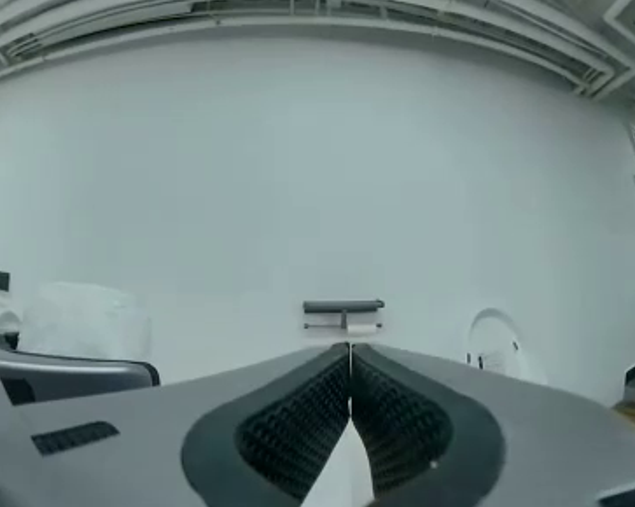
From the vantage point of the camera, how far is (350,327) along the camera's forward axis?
3.437 ft

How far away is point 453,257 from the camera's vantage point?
109.5cm

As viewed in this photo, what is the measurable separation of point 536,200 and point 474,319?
0.791 metres

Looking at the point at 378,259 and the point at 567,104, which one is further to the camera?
the point at 567,104

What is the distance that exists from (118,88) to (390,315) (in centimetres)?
185.3

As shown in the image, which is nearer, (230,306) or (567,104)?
(230,306)

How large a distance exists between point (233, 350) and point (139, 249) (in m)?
0.583

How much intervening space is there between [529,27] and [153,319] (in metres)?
2.522

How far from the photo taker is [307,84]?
1186mm

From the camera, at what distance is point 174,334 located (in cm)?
102.0

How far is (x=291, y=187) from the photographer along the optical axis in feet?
3.626

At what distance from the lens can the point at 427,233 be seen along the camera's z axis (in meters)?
1.105

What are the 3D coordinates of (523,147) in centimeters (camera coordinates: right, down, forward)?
(122.4, -60.0, 120.1)

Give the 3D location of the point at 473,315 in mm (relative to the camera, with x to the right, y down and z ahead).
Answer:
(686, 298, 1063)

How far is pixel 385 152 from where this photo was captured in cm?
114.8

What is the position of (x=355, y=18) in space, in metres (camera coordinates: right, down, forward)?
(0.182, -1.288, 1.096)

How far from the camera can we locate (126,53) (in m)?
1.179

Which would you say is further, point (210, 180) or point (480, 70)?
point (480, 70)

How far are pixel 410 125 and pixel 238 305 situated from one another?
1.163 meters

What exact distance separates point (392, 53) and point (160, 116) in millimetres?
1350

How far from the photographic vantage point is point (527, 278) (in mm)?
1098
